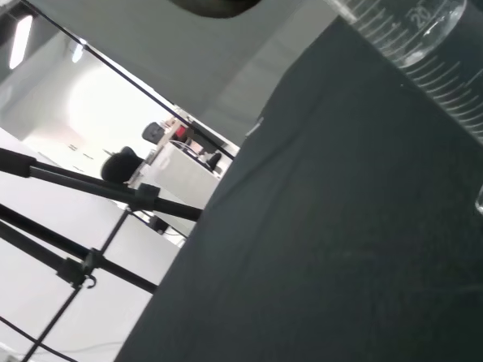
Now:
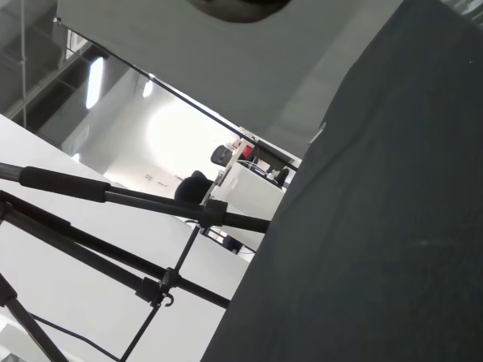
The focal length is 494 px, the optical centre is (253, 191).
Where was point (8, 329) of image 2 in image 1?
out of view
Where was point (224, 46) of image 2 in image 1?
[165, 22]
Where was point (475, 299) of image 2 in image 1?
[388, 313]
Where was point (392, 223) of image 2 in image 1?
[320, 231]
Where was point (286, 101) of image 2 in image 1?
[224, 86]
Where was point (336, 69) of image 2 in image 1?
[276, 59]
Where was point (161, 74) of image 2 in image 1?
[96, 43]
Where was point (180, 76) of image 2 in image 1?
[116, 48]
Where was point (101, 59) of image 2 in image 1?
[29, 18]
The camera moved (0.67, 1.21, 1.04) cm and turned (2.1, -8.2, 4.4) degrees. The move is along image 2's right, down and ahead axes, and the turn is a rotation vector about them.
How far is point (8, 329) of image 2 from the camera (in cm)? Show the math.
In image 1: out of view, so can't triangulate
Depth by eye ≈ 184.7 cm
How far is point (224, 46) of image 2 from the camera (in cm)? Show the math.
In image 1: (165, 22)
Lens distortion: small
Without the rotation = (165, 22) rotated by (-2.1, 8.2, -4.4) degrees = (226, 49)
Disparity in y = 49 − 46 = 3 px, too small to triangulate
Depth by eye ≈ 206.4 cm
